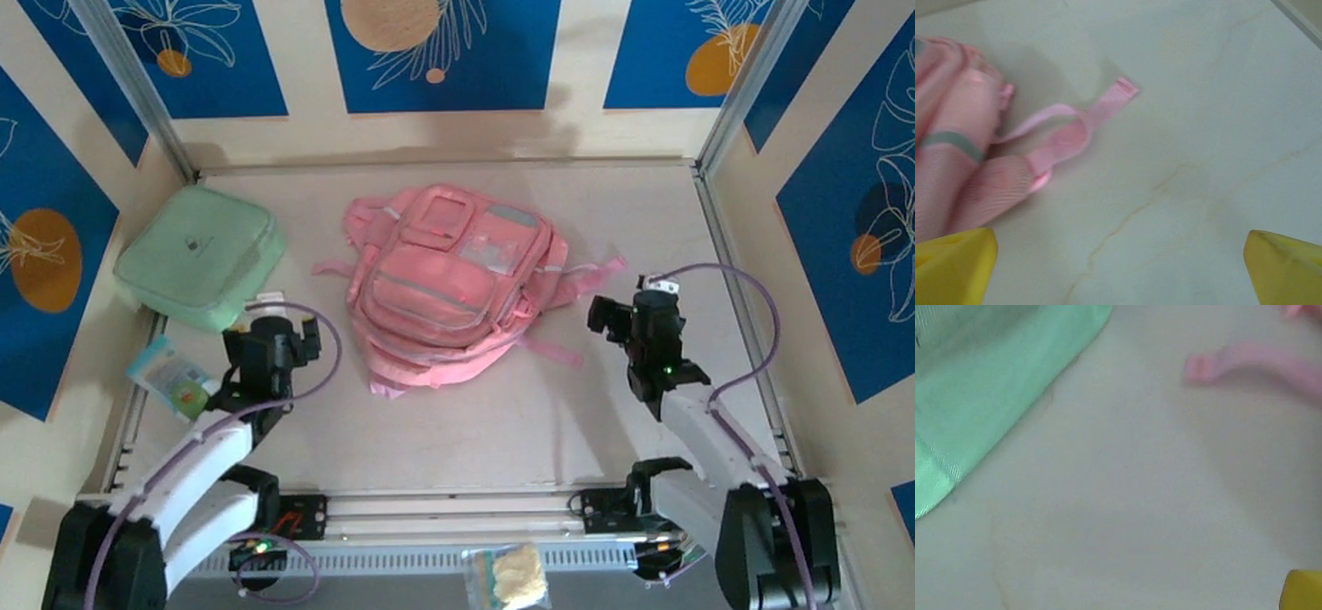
Find the depth of the point at (933, 488).
1. 12 in
2. 6 in
3. 17 in
4. 9 in
4
Estimate the camera's range to the mint green square pouch at (925, 337).
1. 4 in
2. 7 in
2
The backpack strap at (1279, 361) closer than 20 in to the lens?
1. Yes
2. No
1
Could you check which is nearer to the camera, the point at (1290, 364) or the point at (1054, 574)?
1. the point at (1054, 574)
2. the point at (1290, 364)
1
Roughly how far is the mint green square pouch at (925, 337) from the backpack strap at (1279, 361) in the actual scene?
1. 4 in
2. 8 in
2
Tell me which of the point at (1310, 408) and the point at (1168, 520) is more distant from the lens.
1. the point at (1168, 520)
2. the point at (1310, 408)
2
How far away does the point at (1046, 495) sit from the point where this was shot?
1. 2 in
2. 9 in
3. 6 in
4. 4 in
2
